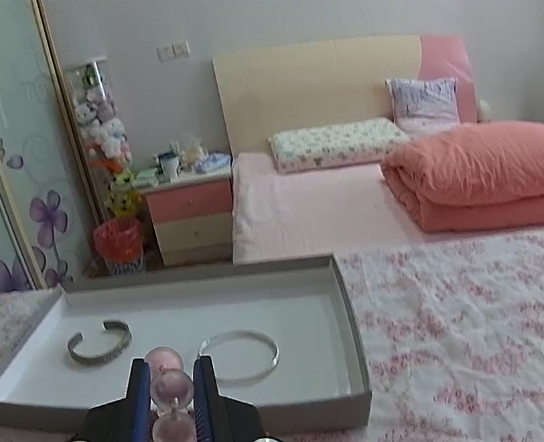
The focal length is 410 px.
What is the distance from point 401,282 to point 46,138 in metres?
1.98

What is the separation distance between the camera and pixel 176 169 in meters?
2.09

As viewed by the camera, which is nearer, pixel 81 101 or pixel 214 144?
pixel 81 101

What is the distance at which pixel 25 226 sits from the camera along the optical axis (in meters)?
1.55

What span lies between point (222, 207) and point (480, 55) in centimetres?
187.0

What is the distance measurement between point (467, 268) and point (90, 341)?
1.390 ft

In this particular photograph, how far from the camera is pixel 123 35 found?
80.39 inches

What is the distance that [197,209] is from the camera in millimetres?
2053

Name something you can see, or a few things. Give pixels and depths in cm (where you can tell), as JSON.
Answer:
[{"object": "pink bead bracelet", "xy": [171, 389]}, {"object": "box", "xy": [355, 402], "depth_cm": 25.0}]

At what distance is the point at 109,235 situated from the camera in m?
2.02

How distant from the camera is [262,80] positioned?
7.000ft

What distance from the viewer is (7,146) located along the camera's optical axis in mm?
1504

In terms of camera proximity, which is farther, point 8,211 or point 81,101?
point 81,101

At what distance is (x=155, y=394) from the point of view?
110mm

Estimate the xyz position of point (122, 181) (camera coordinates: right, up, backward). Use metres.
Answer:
(-0.793, 0.221, -2.113)

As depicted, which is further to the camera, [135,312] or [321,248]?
[321,248]

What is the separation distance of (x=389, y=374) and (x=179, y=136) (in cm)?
214.3

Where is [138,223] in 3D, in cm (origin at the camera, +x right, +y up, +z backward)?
(-68.6, -0.7, -205.9)
